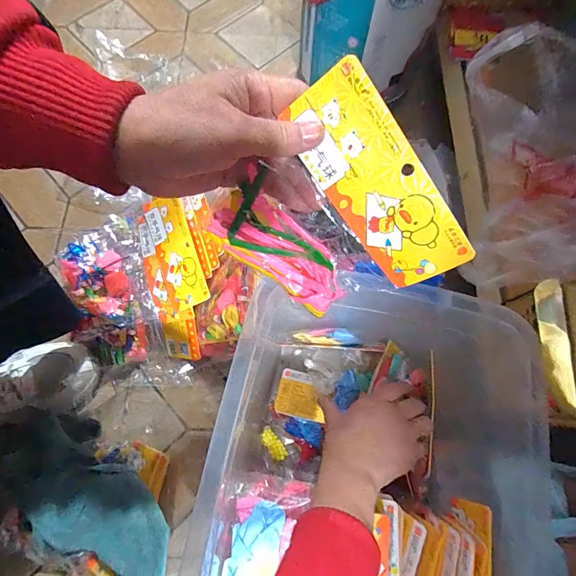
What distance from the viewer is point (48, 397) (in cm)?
45.8

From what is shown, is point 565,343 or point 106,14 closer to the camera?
point 565,343

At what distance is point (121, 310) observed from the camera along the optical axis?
457 millimetres

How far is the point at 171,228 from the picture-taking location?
0.47 meters

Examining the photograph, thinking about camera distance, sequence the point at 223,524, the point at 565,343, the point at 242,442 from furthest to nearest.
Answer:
the point at 242,442, the point at 223,524, the point at 565,343

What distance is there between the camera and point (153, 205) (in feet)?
1.57

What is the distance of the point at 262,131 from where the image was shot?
0.689 ft

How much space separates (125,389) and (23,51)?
430mm

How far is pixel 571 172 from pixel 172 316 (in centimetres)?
48.1

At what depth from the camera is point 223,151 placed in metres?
0.21

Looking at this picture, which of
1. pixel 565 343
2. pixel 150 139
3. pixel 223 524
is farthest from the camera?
pixel 223 524

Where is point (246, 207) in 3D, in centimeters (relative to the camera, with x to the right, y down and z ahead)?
(-3.1, -6.1, 27.5)

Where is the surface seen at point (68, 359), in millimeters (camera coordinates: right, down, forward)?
(-296, 97, 485)

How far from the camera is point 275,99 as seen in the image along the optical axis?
0.23 meters

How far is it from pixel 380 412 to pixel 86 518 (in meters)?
0.36

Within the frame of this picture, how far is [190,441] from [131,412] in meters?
0.09

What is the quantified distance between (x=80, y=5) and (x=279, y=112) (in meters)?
0.87

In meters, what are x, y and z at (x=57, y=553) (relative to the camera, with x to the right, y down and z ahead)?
(-0.266, 0.306, 0.414)

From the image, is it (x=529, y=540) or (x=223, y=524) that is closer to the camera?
(x=529, y=540)

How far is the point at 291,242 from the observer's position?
293 mm

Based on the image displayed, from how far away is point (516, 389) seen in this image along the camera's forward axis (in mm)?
357

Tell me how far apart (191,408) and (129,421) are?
84 mm

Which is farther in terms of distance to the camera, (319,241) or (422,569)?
(422,569)
